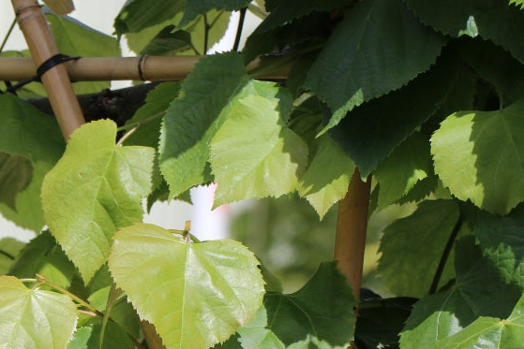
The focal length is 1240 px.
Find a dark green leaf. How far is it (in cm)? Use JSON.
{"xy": [372, 53], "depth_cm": 87.6}
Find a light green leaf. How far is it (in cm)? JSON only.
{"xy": [96, 193], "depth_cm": 89.9}
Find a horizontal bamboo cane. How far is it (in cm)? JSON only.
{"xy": [99, 69], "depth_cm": 106.2}
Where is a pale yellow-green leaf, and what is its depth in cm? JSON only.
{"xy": [11, 333], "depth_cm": 85.2}
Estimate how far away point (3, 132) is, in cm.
108.0
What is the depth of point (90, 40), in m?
1.32
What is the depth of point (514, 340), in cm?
81.5
